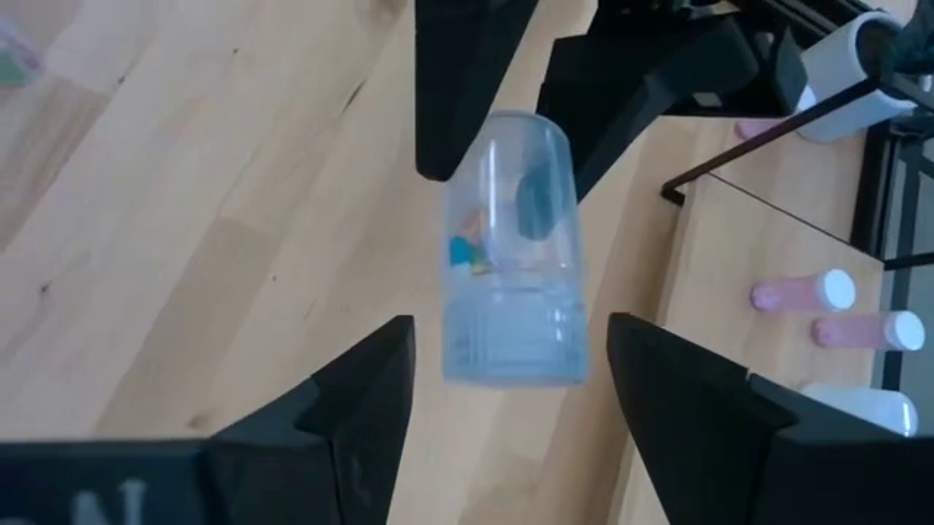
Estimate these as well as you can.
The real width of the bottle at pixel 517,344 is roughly 0.028 metres.
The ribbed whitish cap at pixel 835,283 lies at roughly 0.310 metres from the camera.
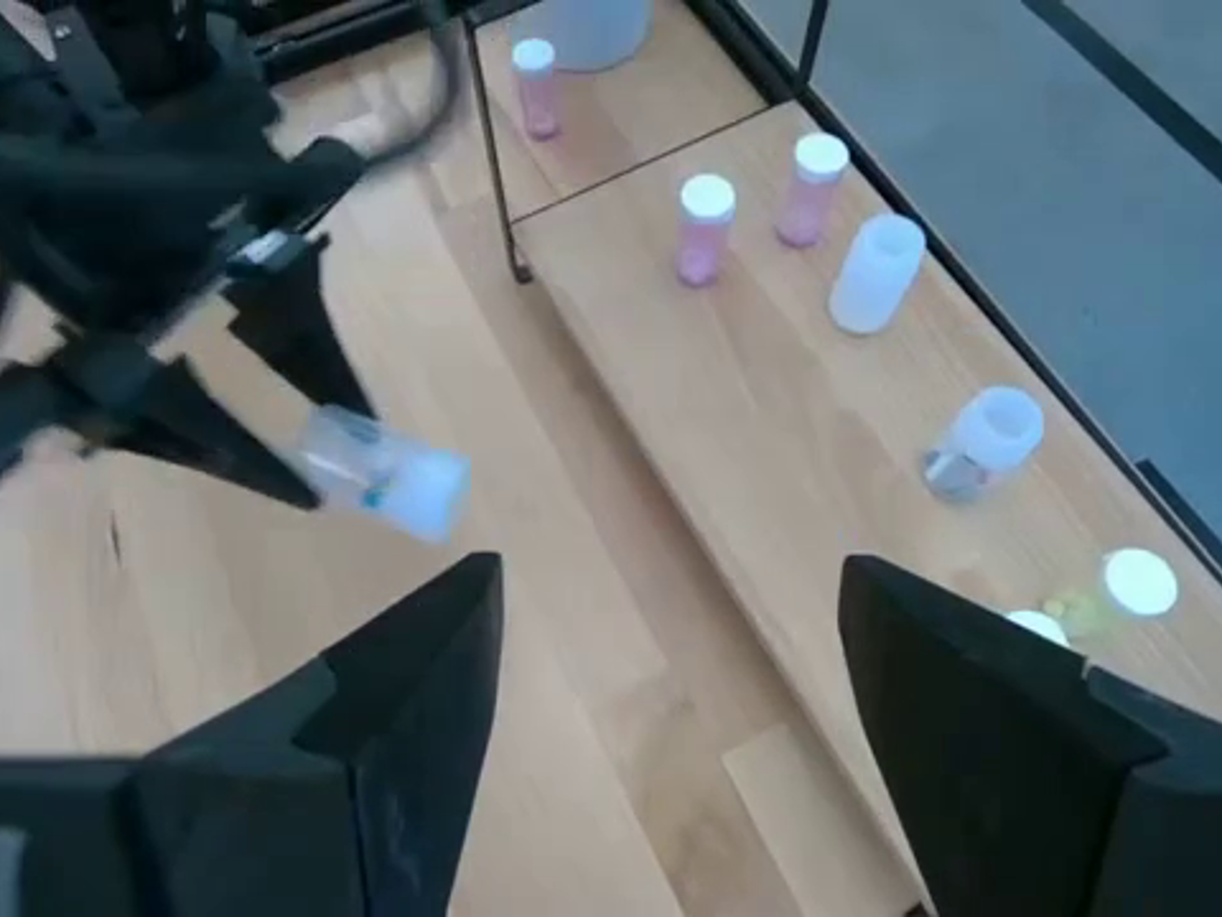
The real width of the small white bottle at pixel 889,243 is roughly 0.033 metres.
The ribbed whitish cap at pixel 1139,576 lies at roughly 0.318 metres from the camera.
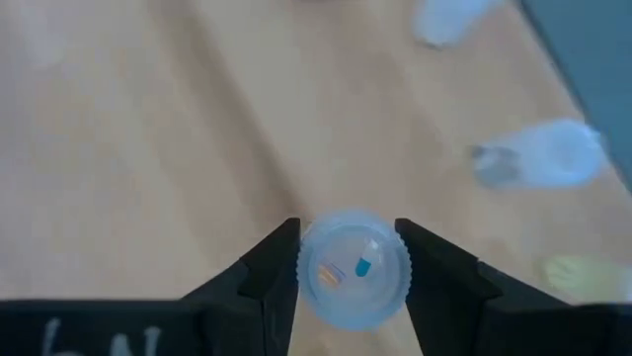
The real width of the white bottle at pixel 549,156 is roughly 0.031 metres.
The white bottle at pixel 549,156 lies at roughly 0.151 metres from the camera.
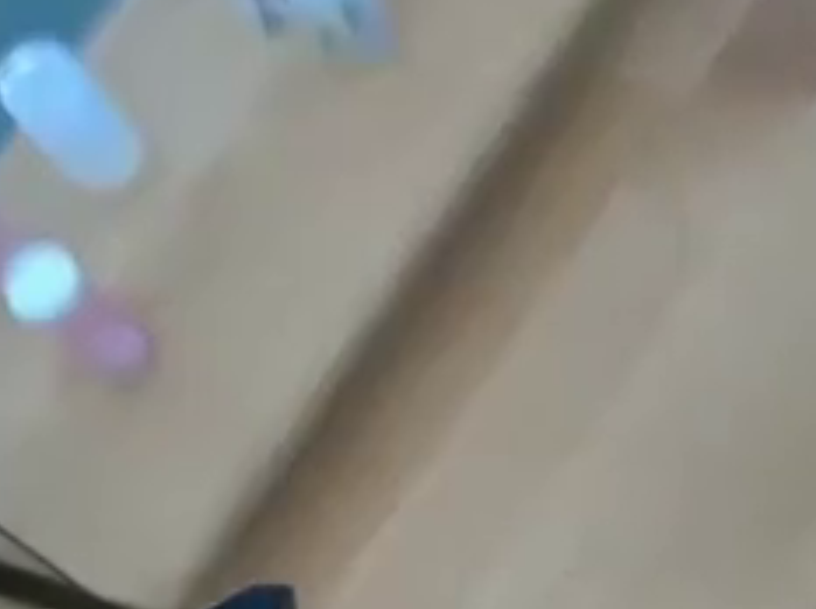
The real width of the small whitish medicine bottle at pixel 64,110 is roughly 0.034 metres.
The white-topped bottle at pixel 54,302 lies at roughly 0.385 metres from the camera.
